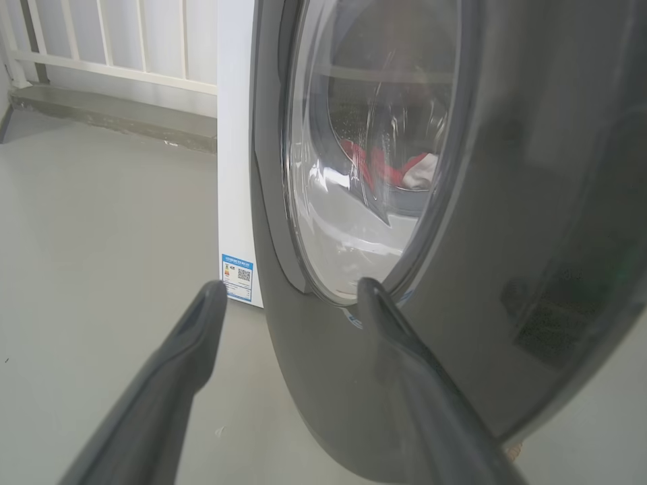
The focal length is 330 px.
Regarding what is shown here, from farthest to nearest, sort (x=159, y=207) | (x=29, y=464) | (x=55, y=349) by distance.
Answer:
(x=159, y=207), (x=55, y=349), (x=29, y=464)

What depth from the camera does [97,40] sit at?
132.1 centimetres

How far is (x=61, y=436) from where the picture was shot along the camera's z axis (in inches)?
17.65

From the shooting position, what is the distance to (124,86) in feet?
4.875

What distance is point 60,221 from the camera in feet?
2.888

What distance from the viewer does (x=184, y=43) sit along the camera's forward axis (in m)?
1.275

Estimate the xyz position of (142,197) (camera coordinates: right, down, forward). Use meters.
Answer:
(-0.613, -0.153, 1.064)

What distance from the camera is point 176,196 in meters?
1.103

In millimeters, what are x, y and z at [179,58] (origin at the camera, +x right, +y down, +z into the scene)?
(-595, -763, 1331)

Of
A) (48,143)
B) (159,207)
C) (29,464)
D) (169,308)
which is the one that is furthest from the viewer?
(48,143)

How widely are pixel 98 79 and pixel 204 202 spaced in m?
0.997

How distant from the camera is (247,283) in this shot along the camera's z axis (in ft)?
2.239

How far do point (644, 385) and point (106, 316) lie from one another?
4.012ft

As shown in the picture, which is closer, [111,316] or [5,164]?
[111,316]

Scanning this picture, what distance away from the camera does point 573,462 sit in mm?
586

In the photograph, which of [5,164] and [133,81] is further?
[133,81]

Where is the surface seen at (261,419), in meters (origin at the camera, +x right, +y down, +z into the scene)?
(-0.107, 0.307, 0.539)

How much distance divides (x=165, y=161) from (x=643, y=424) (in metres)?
1.625

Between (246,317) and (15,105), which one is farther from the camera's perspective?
(15,105)

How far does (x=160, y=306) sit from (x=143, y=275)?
0.120 metres

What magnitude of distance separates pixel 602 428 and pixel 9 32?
2391 mm

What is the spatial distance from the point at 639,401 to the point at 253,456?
839mm

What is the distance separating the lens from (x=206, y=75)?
136.5 cm
